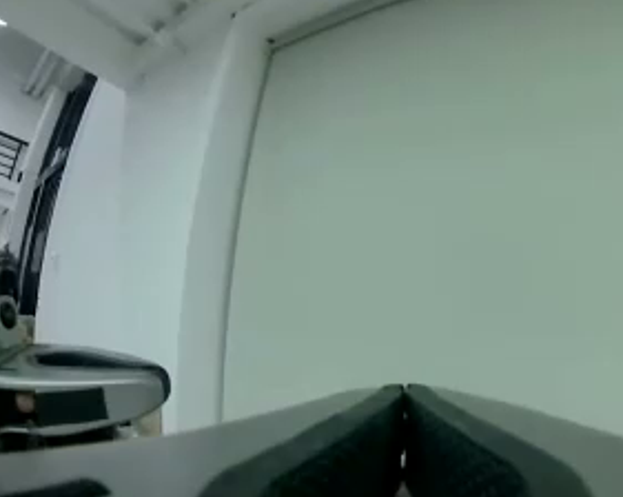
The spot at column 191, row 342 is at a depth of 1.3 meters.
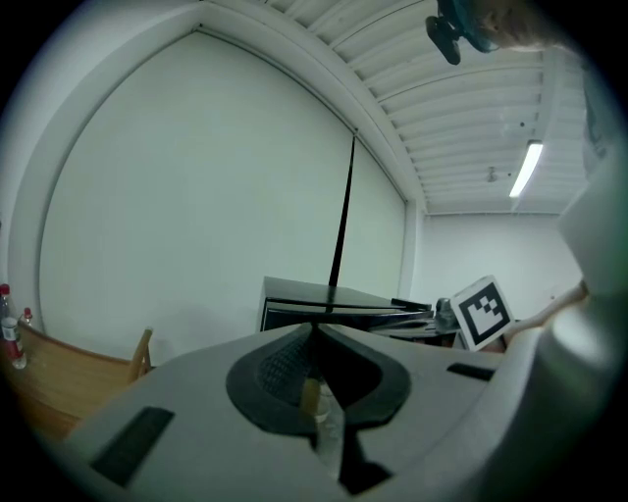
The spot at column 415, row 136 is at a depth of 1.4 meters.
